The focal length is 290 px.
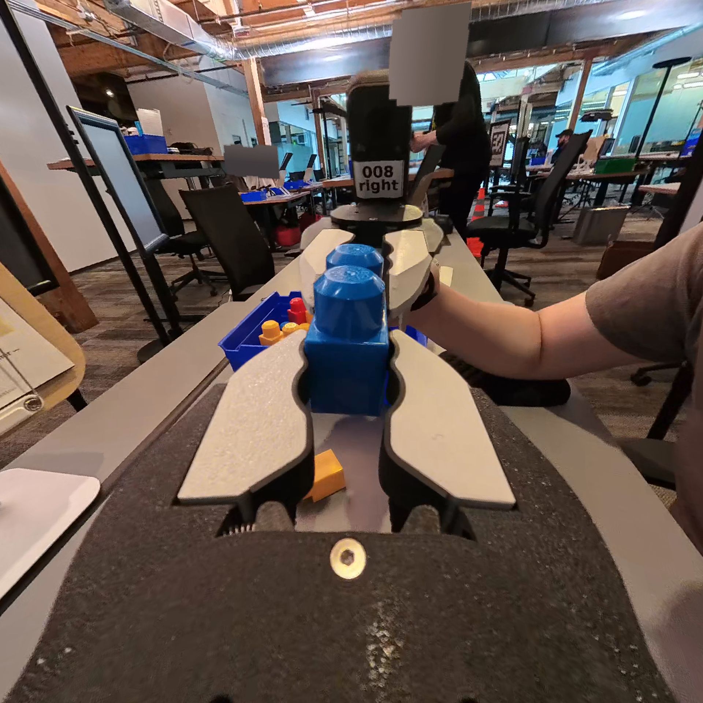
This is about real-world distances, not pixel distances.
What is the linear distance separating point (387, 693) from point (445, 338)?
0.361 meters

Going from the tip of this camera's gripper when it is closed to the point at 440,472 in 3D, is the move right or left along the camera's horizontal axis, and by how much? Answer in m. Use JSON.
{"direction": "right", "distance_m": 0.021}

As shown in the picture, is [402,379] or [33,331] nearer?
[402,379]

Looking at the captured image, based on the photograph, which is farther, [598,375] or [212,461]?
[598,375]

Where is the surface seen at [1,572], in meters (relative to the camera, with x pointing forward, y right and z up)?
(0.269, -0.319, -0.202)

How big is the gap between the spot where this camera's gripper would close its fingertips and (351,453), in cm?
25.6

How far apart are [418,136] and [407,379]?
7.560 feet

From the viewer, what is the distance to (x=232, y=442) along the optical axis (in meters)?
0.074

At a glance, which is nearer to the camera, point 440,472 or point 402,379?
point 440,472

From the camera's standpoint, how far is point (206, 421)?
0.260 ft

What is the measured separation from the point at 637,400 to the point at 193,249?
339.0 centimetres

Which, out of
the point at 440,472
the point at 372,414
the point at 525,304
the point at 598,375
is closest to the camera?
the point at 440,472

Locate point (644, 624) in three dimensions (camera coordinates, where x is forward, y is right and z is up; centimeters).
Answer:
(21.4, 21.3, -19.8)

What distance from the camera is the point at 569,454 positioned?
0.339 metres

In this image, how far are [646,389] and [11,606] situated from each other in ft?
6.866

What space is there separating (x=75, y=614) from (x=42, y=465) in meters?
0.499

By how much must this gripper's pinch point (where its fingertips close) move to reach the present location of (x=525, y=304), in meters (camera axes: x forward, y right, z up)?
(2.140, 1.349, 0.357)

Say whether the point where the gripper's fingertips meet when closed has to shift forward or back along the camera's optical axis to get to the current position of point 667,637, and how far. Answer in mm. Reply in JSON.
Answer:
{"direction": "forward", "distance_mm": 64}

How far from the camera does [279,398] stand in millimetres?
88

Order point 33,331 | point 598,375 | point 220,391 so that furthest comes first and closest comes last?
point 598,375, point 33,331, point 220,391

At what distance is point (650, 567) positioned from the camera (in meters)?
0.243

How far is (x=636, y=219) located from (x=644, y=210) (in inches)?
28.28

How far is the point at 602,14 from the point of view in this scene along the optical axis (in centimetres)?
415.8

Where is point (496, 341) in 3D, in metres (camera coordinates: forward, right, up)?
(0.374, 0.184, 0.013)

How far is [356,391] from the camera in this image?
0.122m

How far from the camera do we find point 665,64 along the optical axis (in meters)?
4.208

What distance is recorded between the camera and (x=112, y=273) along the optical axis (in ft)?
13.405
